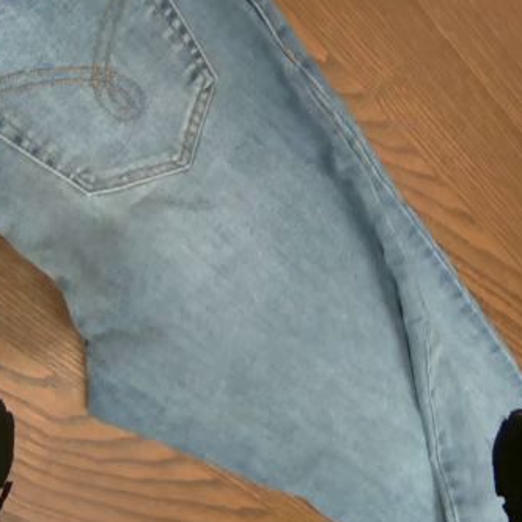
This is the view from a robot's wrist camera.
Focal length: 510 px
Before approaching the denim at x=107, y=93, the arm must first move nine centimetres left and two centimetres up.
Your fingertips get to the back pocket at x=62, y=54 if you move the hand twelve centimetres left, four centimetres up and twenty-five centimetres forward.
